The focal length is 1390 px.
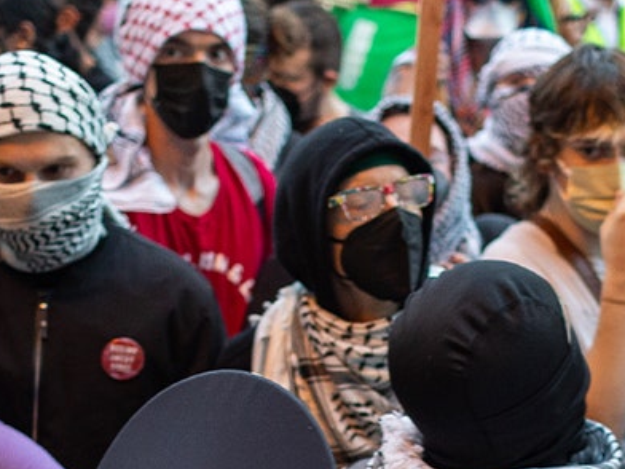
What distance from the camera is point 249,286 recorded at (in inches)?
179

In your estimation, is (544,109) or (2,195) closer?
(2,195)

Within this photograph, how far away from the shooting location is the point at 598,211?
12.3ft

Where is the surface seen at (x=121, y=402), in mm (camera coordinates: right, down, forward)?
(-447, 397, 3280)

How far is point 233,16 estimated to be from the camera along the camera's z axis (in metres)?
4.60

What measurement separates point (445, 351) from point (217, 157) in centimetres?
274

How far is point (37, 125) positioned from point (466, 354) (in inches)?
61.4

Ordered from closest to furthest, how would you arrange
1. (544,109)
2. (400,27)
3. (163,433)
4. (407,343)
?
1. (163,433)
2. (407,343)
3. (544,109)
4. (400,27)

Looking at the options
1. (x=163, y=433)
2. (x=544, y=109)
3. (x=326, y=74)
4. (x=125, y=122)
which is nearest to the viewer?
(x=163, y=433)

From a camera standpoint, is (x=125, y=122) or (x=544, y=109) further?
(x=125, y=122)

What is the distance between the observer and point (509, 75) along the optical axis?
5.73 meters

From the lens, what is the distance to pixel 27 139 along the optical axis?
3.31 meters

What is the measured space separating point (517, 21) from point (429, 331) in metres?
6.75

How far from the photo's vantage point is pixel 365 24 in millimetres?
8606

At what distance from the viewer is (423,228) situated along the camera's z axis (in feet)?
10.7

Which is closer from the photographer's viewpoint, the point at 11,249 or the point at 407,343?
the point at 407,343

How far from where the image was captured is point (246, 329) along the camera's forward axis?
3483mm

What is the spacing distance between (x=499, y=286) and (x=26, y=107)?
1.56 m

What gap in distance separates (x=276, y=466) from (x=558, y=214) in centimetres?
222

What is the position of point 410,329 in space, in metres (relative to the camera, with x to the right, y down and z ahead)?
(0.16, 0.15, 2.18)

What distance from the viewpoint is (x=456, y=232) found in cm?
439

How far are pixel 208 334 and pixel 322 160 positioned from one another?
0.53m

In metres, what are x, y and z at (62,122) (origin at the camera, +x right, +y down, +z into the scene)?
(-0.59, -0.26, 3.35)
